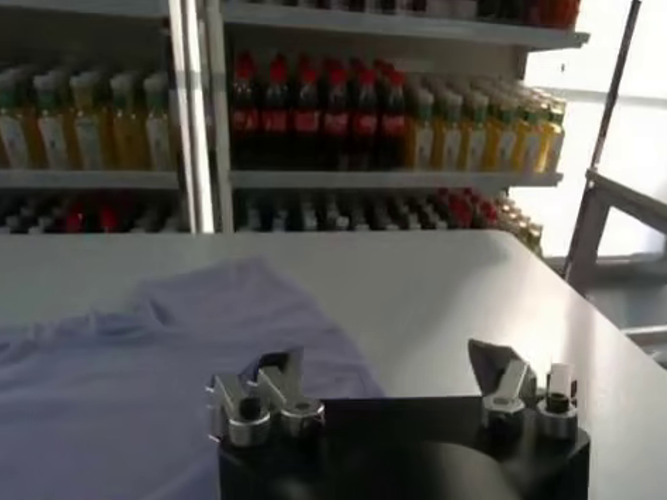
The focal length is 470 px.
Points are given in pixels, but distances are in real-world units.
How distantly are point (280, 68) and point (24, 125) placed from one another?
1.834 feet

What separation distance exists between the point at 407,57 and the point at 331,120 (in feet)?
1.53

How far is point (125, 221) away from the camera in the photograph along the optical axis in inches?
47.91

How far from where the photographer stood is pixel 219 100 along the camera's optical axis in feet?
3.42

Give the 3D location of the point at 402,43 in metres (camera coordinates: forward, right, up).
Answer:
(1.394, 0.208, 0.620)

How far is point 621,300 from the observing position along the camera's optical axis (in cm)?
202.2

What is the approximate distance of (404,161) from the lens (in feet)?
3.92

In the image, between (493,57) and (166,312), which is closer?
(166,312)

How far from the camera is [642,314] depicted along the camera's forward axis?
1.93m

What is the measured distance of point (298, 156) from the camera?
1.16 m

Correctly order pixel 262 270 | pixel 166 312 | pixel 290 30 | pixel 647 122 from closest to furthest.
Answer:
pixel 166 312, pixel 262 270, pixel 290 30, pixel 647 122

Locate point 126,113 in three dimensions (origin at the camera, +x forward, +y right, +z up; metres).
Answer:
(1.082, -0.454, 0.301)

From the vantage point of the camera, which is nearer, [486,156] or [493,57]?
[486,156]

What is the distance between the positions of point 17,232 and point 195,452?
1089 mm

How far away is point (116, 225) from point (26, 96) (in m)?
0.32

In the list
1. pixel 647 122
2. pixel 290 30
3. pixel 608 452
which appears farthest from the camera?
pixel 647 122

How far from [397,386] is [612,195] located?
87.4cm

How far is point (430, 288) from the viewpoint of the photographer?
52.1 centimetres

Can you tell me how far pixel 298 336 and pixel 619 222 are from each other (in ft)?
7.23

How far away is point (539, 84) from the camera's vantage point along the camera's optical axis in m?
1.41

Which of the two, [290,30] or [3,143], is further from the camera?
[290,30]

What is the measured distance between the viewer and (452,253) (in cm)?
60.7

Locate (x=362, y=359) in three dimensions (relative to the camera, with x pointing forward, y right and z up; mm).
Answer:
(408, 26, -96)
